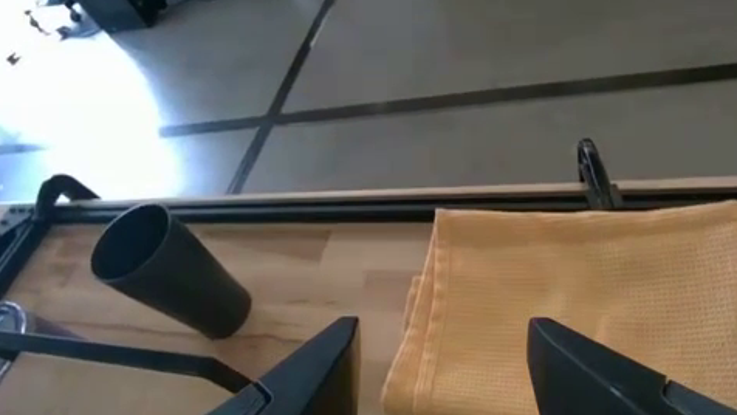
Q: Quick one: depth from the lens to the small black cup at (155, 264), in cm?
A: 39.7 centimetres
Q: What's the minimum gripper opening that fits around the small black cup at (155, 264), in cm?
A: 7.0 centimetres
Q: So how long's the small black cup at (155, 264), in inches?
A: 5.7 inches
